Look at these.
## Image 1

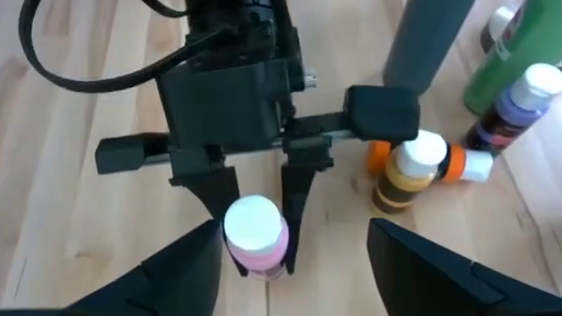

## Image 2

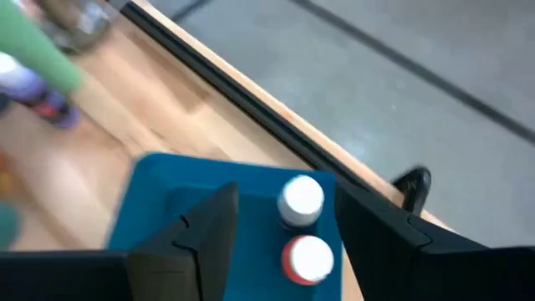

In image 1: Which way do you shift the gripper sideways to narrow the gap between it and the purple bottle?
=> Right.
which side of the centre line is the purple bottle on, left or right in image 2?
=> Left.
